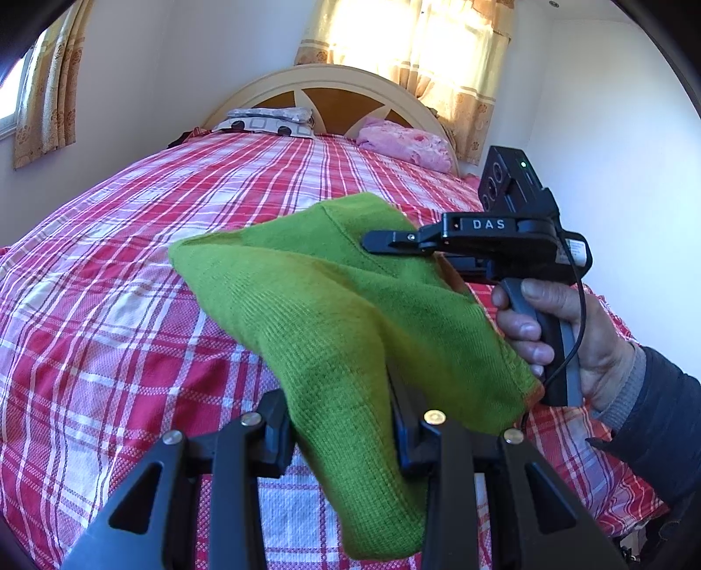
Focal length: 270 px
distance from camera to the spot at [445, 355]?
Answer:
Roughly 14.7 centimeters
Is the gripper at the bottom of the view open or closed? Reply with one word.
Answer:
Closed
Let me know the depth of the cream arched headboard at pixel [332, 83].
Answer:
Roughly 134.5 centimeters
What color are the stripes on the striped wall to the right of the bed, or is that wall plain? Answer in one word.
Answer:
Plain
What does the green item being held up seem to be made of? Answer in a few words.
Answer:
Soft knitted fabric
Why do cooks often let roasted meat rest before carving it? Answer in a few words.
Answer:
To keep its juices in
